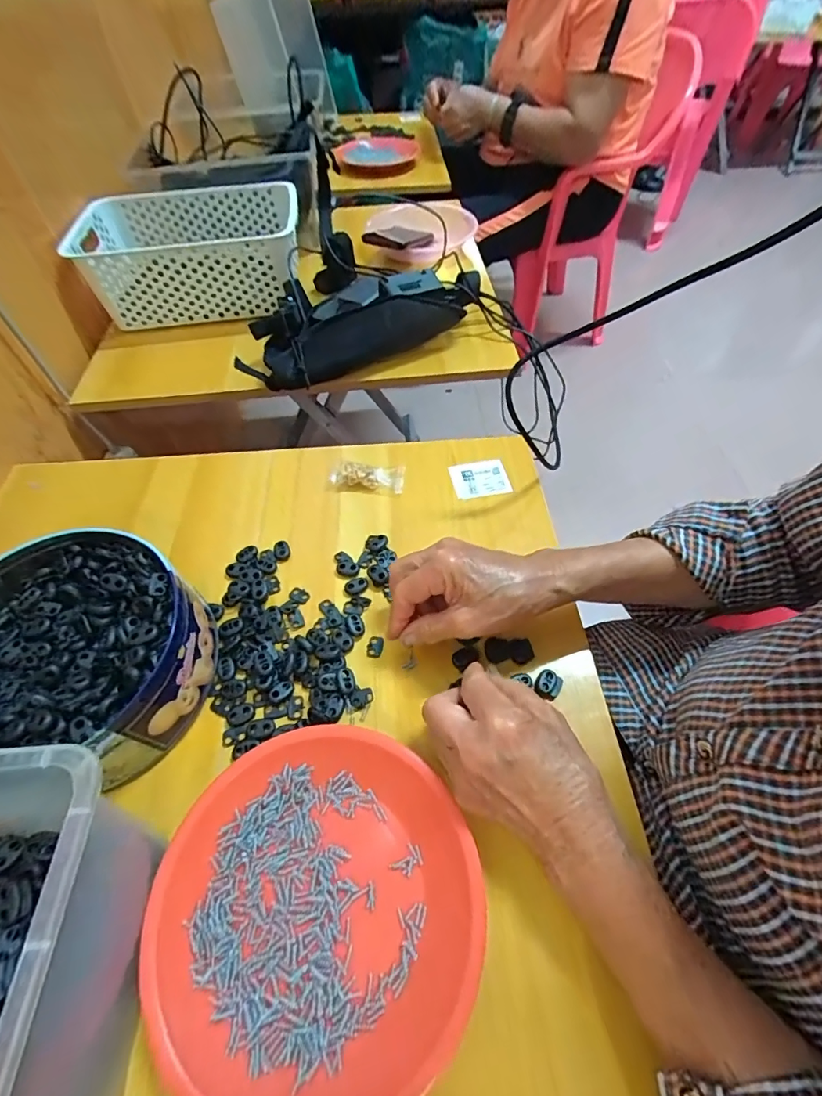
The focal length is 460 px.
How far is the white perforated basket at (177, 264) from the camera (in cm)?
72.0
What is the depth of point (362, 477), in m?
0.49
